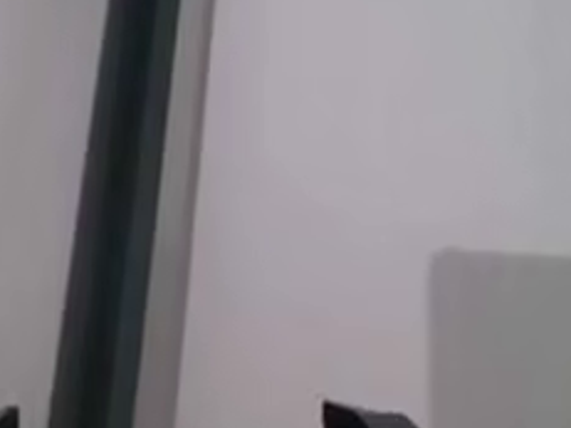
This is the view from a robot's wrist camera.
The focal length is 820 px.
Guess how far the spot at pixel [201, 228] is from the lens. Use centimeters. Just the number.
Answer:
94.3
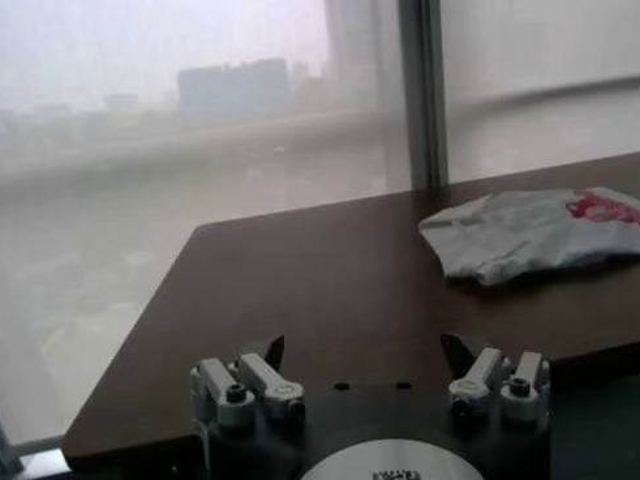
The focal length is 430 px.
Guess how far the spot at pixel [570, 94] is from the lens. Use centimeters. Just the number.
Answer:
104.2
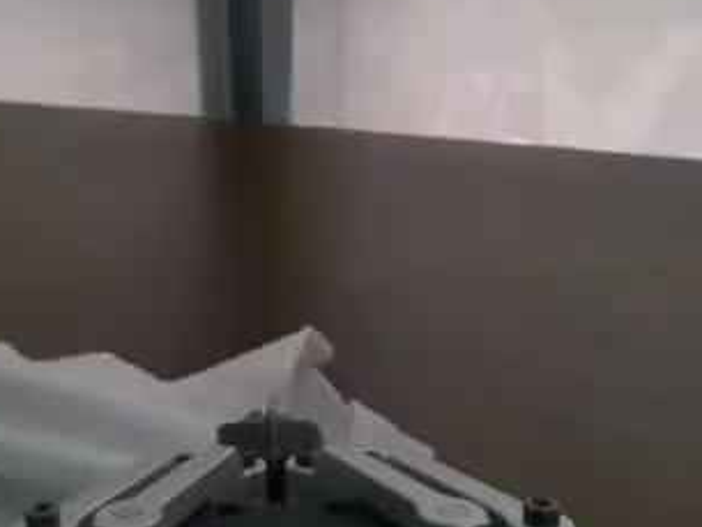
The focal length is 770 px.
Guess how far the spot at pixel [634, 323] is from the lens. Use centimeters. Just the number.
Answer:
38.8
